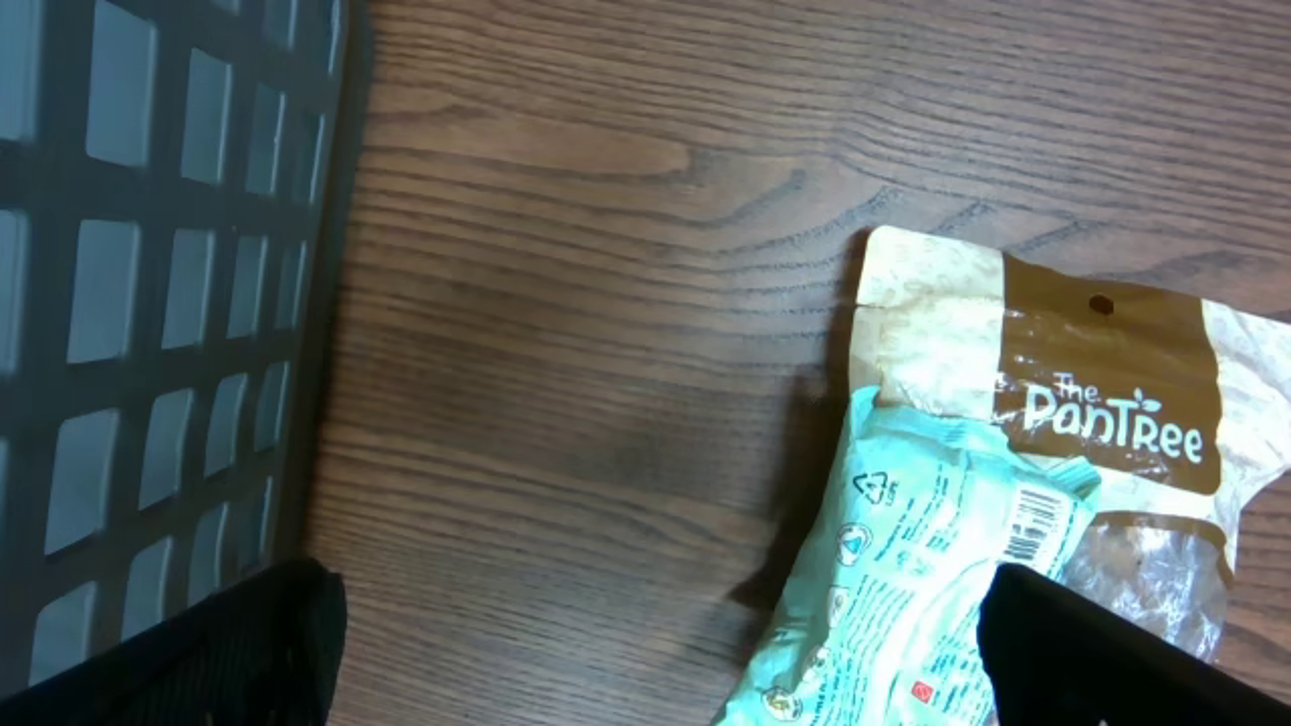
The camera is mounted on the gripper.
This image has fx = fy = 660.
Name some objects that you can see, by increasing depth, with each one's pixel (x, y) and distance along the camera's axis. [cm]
1. gray plastic basket: [172, 200], 13.1 cm
2. light blue plastic packet: [876, 620], 18.9 cm
3. brown and white pouch: [1181, 404], 19.4 cm

